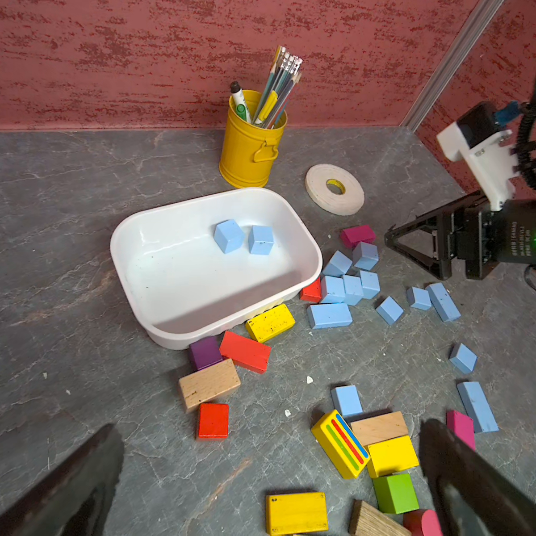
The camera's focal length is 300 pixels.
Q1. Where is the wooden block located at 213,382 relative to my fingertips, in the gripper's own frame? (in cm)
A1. 6.1 cm to the left, 15.9 cm down, 17.0 cm forward.

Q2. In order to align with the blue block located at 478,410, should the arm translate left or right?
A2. Right.

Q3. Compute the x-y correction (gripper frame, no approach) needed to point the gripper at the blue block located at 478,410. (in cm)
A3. 28.3 cm to the right, 26.2 cm down.

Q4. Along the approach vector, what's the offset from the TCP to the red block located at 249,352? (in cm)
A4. 21.7 cm.

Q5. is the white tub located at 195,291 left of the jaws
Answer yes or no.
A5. Yes.

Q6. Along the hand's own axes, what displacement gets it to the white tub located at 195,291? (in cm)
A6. 9.9 cm to the left, 12.0 cm down, 27.8 cm forward.

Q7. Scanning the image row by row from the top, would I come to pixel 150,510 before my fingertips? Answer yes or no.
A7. No.

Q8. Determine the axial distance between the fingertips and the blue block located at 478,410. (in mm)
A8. 220 mm.

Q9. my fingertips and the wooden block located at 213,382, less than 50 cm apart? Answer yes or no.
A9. Yes.

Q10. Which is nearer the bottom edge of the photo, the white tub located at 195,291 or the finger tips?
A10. The finger tips.

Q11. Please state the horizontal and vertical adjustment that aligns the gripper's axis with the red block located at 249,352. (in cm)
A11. 2.6 cm to the left, 16.3 cm down.

